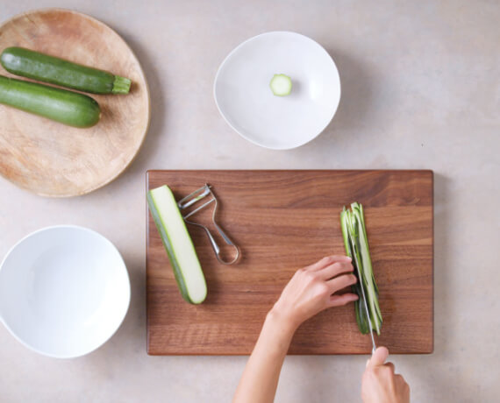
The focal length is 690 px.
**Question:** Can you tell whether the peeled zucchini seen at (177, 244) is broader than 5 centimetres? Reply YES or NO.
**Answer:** NO

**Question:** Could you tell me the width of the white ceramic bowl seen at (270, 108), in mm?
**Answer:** It measures about 180 millimetres.

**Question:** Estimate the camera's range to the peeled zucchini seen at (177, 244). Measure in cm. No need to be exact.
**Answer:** It's roughly 97 centimetres from the lens.

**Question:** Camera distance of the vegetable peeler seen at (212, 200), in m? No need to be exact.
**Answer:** I'd estimate 0.99 metres.

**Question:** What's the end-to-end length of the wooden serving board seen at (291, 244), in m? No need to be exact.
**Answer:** 0.41 metres or so.

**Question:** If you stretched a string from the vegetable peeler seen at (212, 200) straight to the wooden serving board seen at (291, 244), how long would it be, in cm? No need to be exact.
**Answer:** They're about 13 centimetres apart.

